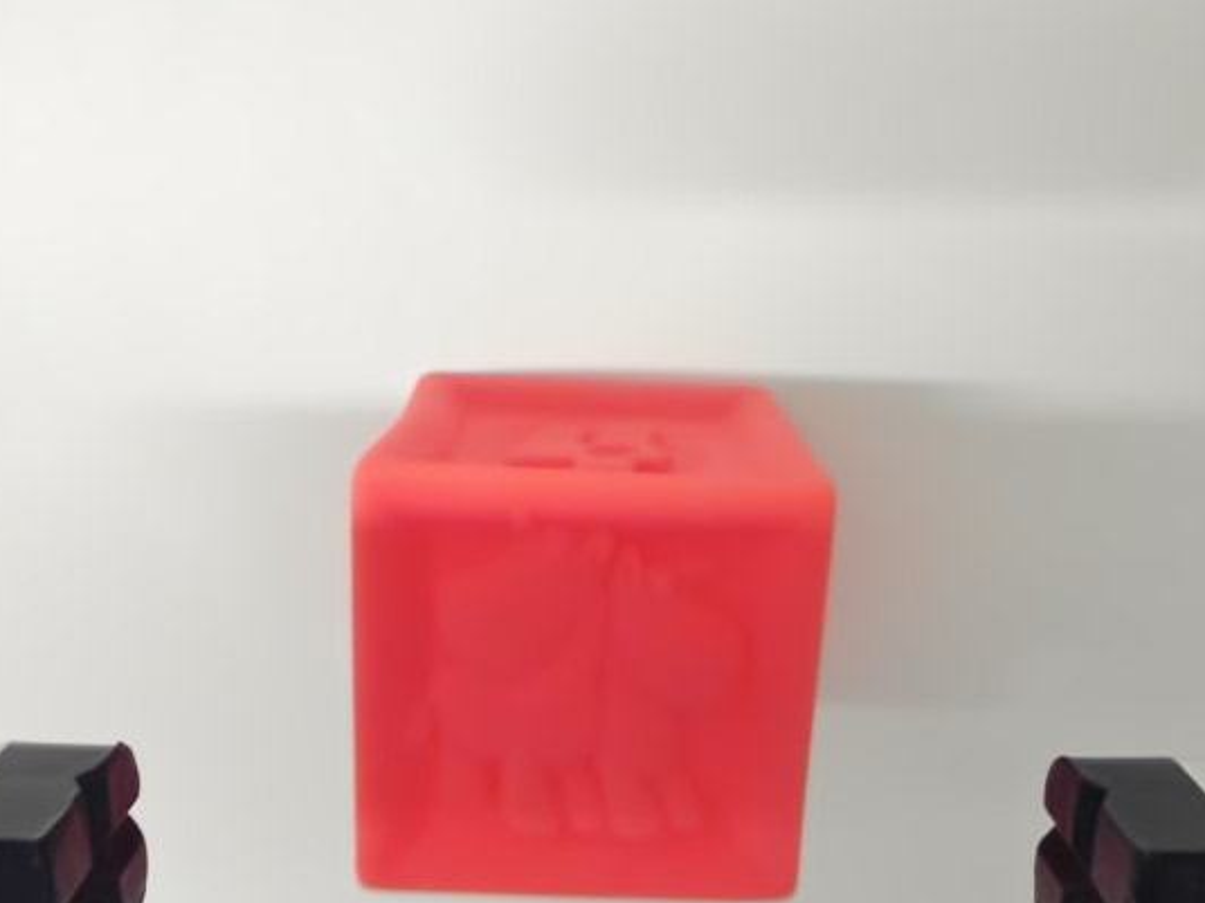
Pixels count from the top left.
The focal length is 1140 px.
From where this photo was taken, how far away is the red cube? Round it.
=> Its depth is about 12 centimeters.
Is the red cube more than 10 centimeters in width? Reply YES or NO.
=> NO.
